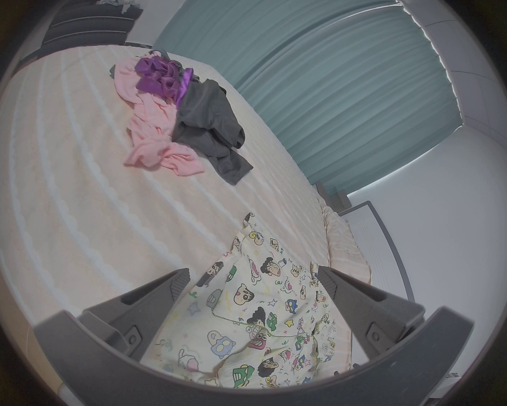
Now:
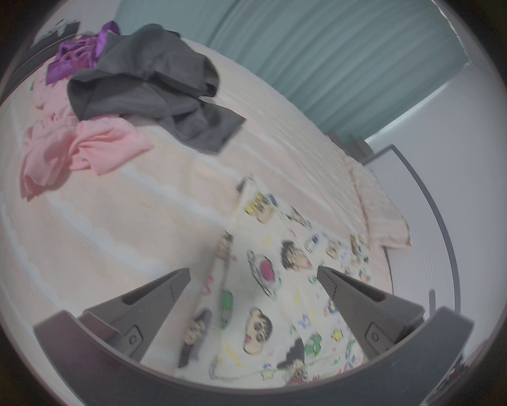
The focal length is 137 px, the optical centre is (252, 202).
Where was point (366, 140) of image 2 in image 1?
[348, 195]
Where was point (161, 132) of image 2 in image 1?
[209, 164]
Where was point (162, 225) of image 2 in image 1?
[206, 211]
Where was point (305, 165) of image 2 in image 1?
[285, 204]
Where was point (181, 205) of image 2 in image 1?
[215, 205]
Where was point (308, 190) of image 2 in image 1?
[282, 220]
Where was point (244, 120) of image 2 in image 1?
[252, 168]
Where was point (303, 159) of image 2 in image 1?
[284, 200]
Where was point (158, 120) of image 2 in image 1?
[208, 156]
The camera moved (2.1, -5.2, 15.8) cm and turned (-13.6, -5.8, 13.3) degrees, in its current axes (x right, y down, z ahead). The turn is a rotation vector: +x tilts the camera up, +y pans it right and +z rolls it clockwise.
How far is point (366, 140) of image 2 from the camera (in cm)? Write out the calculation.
Match in image 1: (348, 195)
Lens distortion: too large to triangulate
Depth by eye ≈ 114.1 cm
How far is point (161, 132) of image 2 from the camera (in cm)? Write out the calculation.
Match in image 1: (209, 164)
Lens distortion: too large to triangulate
Depth by eye ≈ 15.9 cm
